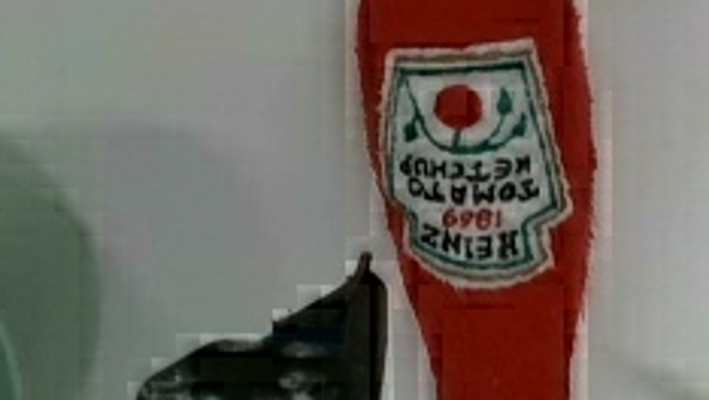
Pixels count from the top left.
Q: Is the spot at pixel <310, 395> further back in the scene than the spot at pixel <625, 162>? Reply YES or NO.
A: NO
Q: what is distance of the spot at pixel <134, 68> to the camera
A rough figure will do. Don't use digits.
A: Thirty-two centimetres
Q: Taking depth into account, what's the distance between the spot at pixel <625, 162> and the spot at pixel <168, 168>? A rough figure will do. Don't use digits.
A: Fifteen centimetres
